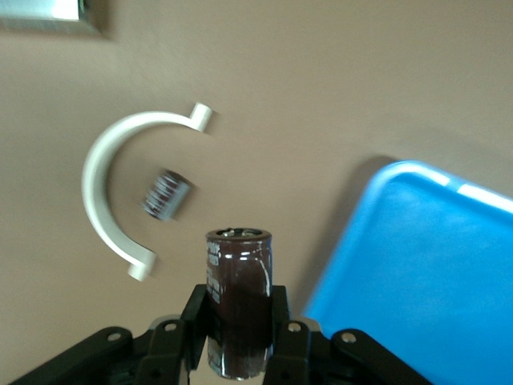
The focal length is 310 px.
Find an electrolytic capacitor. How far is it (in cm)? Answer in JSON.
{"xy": [239, 299], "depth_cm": 13.4}
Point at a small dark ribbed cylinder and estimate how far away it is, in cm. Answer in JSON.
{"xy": [166, 195], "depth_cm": 31.5}
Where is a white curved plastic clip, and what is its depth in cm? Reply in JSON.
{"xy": [94, 188], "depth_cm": 32.7}
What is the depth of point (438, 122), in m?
0.317
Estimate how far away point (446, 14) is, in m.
0.298
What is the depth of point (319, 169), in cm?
33.1
